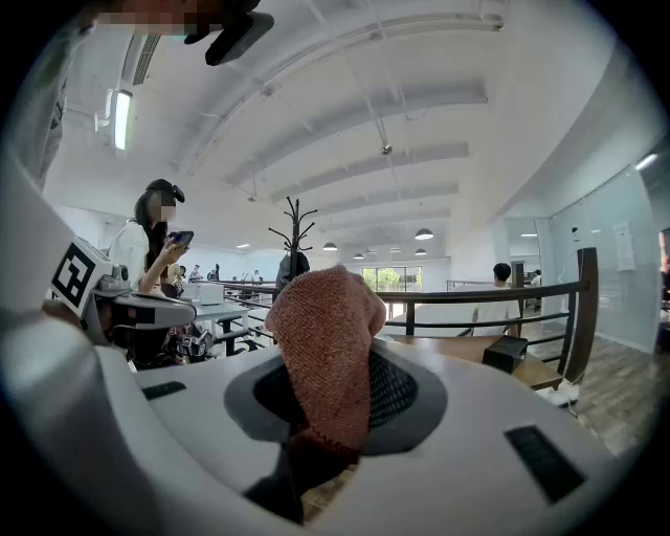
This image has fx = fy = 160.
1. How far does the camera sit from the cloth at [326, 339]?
0.07 metres
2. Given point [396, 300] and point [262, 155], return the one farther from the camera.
point [262, 155]
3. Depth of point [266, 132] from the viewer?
2.41 metres
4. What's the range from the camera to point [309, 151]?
3.03 metres
